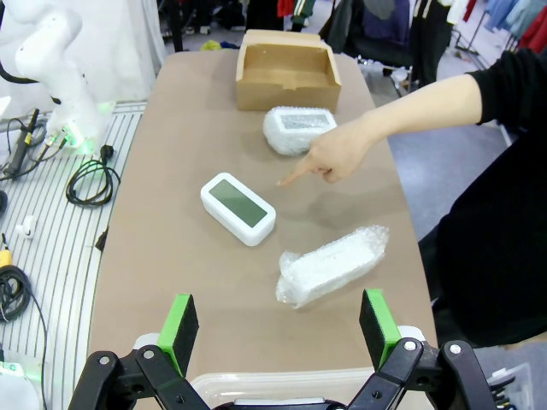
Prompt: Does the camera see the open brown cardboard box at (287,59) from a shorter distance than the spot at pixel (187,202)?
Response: no

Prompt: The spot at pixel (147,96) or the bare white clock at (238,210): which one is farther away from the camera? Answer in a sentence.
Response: Comparing the bare white clock at (238,210) and the spot at pixel (147,96), the more distant object is the spot at pixel (147,96).

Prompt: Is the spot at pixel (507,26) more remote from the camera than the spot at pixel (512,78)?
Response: yes

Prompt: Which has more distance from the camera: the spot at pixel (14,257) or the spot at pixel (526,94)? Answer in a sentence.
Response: Of the spot at pixel (526,94) and the spot at pixel (14,257), the one sitting further away is the spot at pixel (14,257).

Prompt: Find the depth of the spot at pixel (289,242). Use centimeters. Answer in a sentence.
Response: The distance between the lens and the spot at pixel (289,242) is 55.2 cm.

